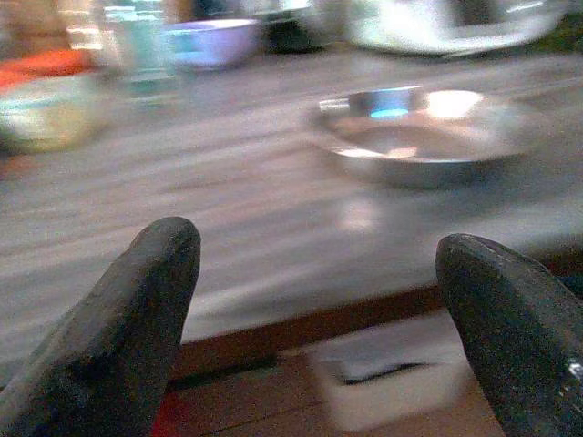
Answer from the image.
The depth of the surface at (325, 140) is 0.268 m.
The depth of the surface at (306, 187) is 0.216 m.
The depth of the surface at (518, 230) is 0.174 m.
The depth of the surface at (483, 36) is 0.509 m.
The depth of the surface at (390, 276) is 0.158 m.
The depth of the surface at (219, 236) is 0.177 m.
